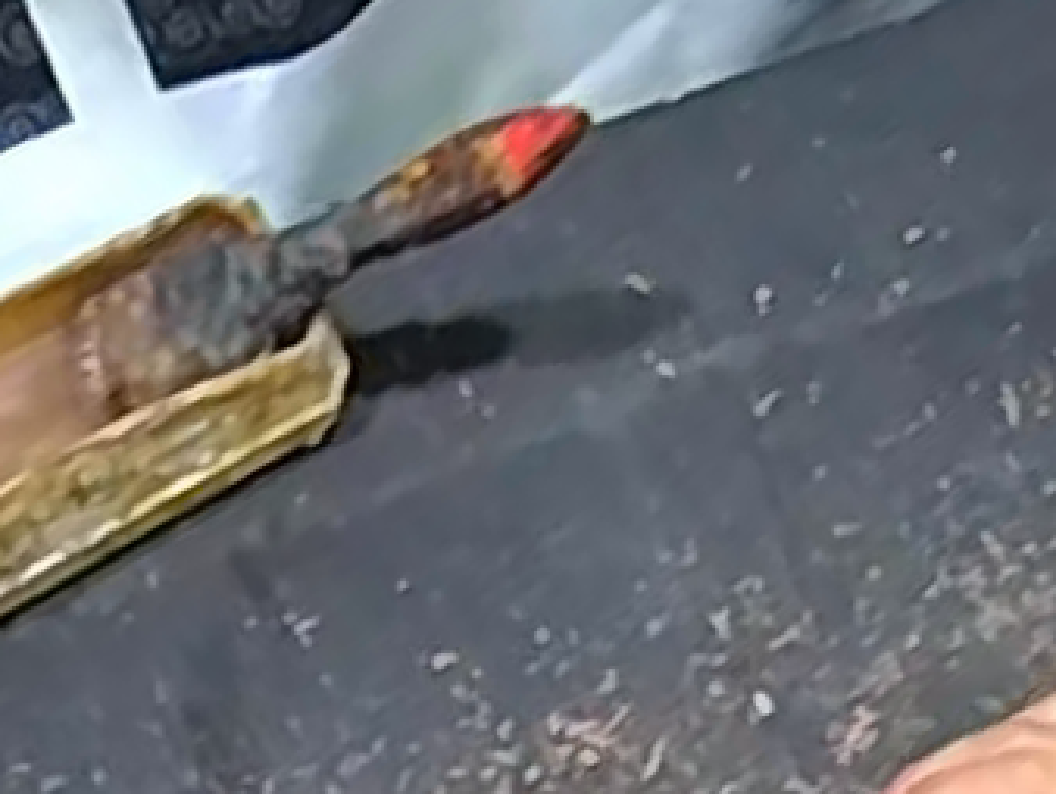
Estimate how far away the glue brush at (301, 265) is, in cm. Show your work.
Edge pixels: (74, 352), (580, 139)
Physical size across the view: about 13.8 cm
Apparent size = sqrt((580 - 74)^2 + (352 - 139)^2) = 549 px
Focal length: about 2010 px
Depth = focal length * physical size / apparent size = 2010 * 13.8 / 549 = 50.5 cm
